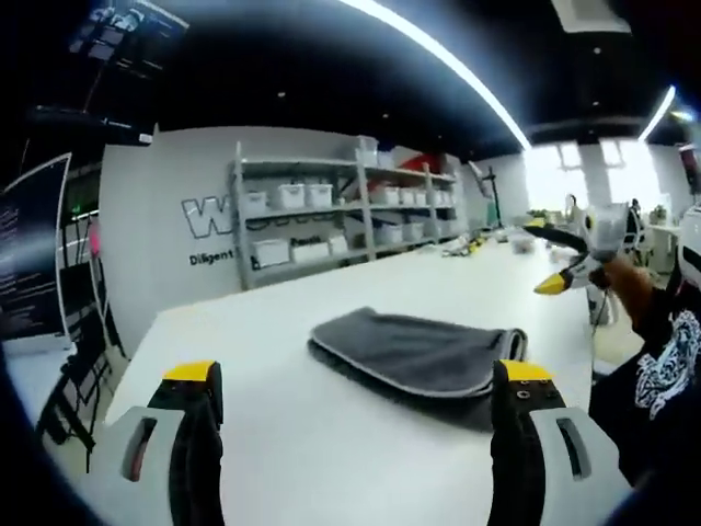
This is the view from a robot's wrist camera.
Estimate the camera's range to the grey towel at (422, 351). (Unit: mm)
About 296 millimeters

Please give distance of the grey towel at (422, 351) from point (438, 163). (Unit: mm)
About 5494 millimeters

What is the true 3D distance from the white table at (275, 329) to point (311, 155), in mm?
About 3087 millimeters

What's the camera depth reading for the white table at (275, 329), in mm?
About 521 millimeters

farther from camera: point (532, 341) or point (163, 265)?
Point (163, 265)

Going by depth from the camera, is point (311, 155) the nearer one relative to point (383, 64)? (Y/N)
N

